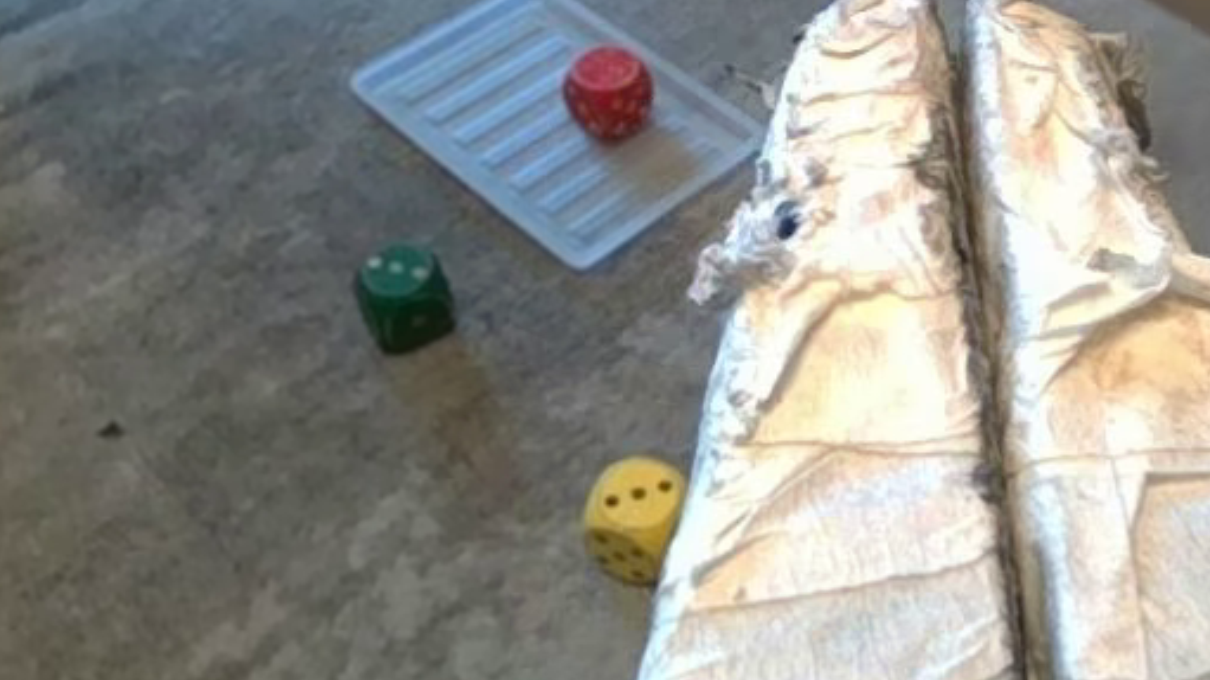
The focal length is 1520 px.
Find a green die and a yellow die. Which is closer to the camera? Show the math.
Green die: pixel (406, 299), depth ≈ 93.0 cm
Yellow die: pixel (638, 494), depth ≈ 83.0 cm
Comparison: 83.0 < 93.0
Closer to the camera: yellow die
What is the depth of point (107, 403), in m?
0.927
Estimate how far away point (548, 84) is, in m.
1.143
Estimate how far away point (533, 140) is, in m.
1.099
